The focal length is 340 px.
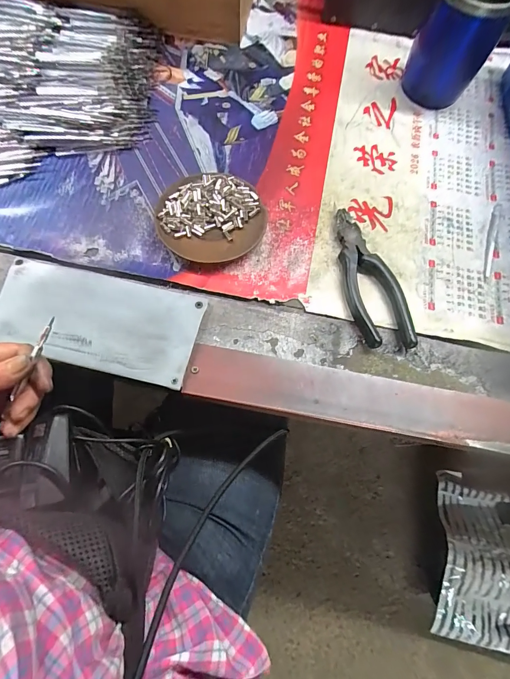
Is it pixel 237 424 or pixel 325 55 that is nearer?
pixel 237 424

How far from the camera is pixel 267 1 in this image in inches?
20.09

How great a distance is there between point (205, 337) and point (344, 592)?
80.2 cm

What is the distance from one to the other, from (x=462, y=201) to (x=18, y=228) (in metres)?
0.50

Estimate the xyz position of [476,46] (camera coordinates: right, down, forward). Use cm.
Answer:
(24.8, -32.8, 38.9)

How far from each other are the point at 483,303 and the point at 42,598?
1.475ft

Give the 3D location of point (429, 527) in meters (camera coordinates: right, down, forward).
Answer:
(0.427, 0.460, 0.851)

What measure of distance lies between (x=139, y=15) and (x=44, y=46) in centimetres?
13.5

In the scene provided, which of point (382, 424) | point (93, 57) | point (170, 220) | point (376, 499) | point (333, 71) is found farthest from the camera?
point (376, 499)

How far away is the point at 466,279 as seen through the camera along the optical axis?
0.38 meters

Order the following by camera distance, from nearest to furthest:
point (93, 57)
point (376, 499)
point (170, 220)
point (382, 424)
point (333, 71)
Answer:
point (382, 424) < point (170, 220) < point (93, 57) < point (333, 71) < point (376, 499)

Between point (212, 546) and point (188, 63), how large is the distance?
23.23 inches

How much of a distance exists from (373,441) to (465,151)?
68.5cm

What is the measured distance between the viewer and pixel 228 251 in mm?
362

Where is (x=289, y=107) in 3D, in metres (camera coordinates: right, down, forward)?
(0.044, -0.299, 0.444)

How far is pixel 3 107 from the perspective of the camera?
1.258ft

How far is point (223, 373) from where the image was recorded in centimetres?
32.7

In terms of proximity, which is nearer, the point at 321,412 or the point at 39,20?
the point at 321,412

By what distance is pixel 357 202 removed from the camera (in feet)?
1.32

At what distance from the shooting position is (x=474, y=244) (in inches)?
15.36

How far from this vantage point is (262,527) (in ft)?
1.29

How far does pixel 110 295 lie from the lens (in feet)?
1.12

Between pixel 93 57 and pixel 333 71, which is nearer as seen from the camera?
pixel 93 57
